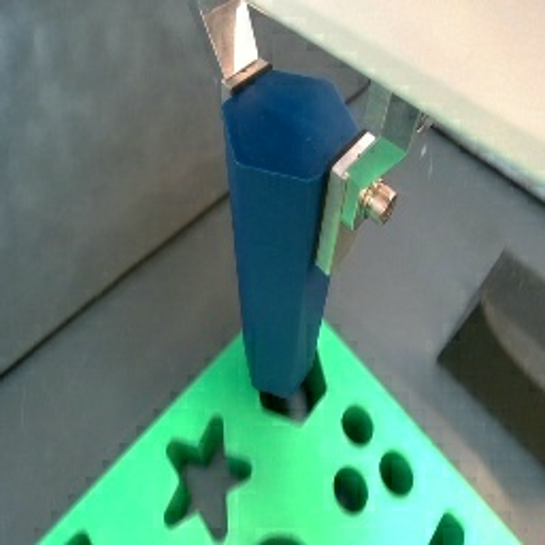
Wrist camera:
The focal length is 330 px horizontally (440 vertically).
Query: the depth at pixel (531, 192) in metres?
Result: 0.396 m
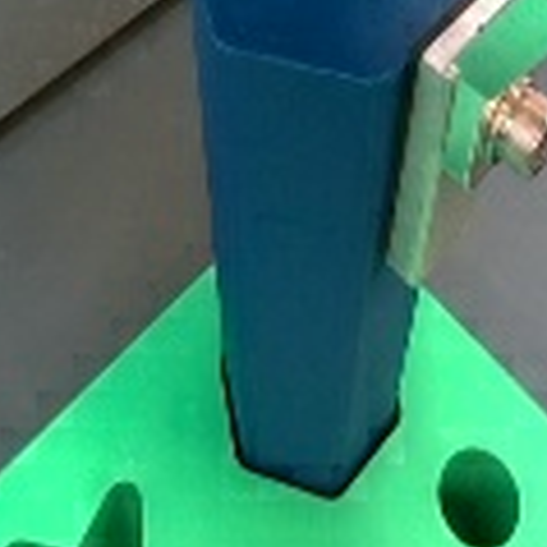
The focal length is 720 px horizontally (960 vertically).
Query: the depth at pixel (540, 80) in metres?
Result: 0.331 m
